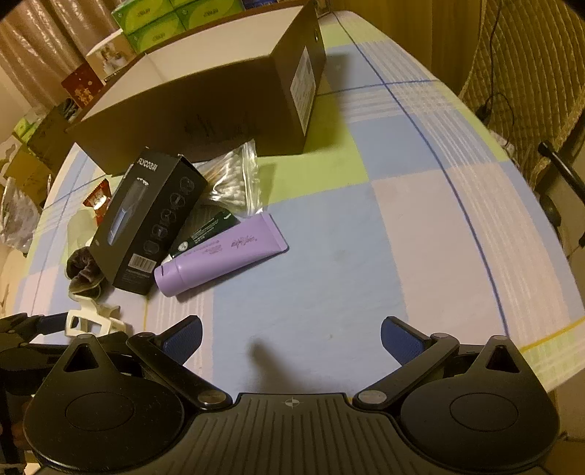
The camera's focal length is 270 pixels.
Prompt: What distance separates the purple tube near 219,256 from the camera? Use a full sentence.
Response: Looking through the camera, the purple tube near 219,256 is about 21.3cm away.

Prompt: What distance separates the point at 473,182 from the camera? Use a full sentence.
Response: Looking through the camera, the point at 473,182 is about 20.5cm away.

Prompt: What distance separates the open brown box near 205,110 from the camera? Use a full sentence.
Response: Looking through the camera, the open brown box near 205,110 is about 23.1cm away.

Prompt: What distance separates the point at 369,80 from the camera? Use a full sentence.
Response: Looking through the camera, the point at 369,80 is about 31.4cm away.

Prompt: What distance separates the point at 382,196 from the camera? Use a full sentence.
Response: Looking through the camera, the point at 382,196 is about 22.4cm away.

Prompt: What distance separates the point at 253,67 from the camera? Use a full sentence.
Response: Looking through the camera, the point at 253,67 is about 18.2cm away.

